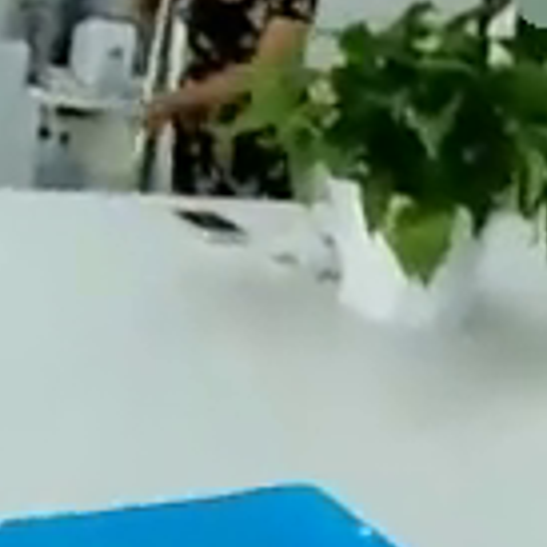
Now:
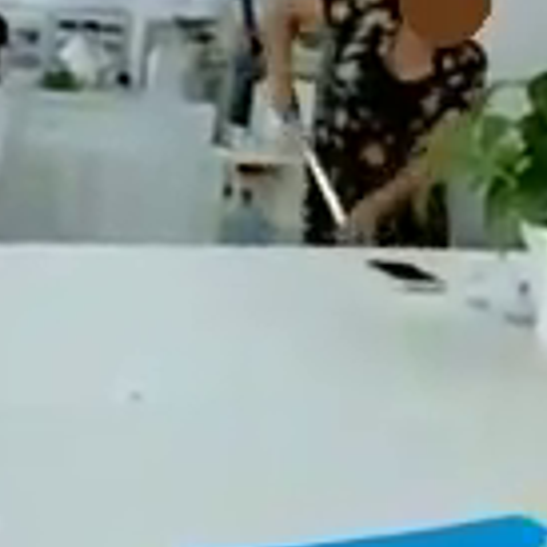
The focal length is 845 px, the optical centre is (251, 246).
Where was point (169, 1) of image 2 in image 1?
out of view
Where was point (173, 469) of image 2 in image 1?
out of view
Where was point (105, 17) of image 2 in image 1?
out of view
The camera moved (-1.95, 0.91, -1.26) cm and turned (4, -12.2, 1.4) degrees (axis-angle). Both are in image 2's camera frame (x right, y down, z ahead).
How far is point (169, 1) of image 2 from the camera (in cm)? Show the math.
Same point in image 1: out of view, so can't triangulate
Depth: about 502.1 cm
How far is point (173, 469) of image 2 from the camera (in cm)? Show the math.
Same point in image 1: out of view, so can't triangulate
Depth: about 51.3 cm
